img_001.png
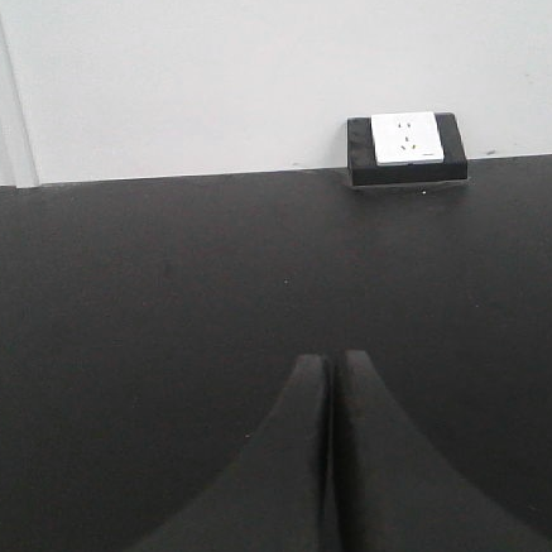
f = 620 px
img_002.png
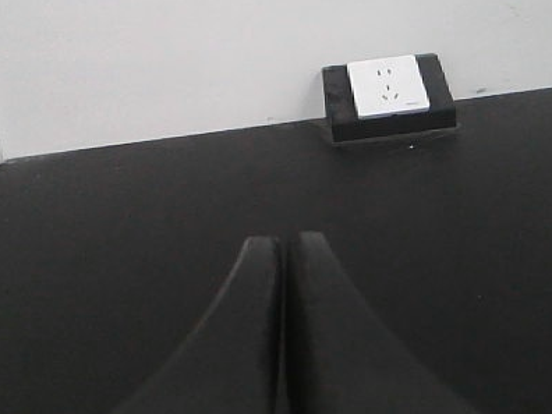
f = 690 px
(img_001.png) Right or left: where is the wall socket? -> Right.
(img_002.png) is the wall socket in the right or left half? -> Right.
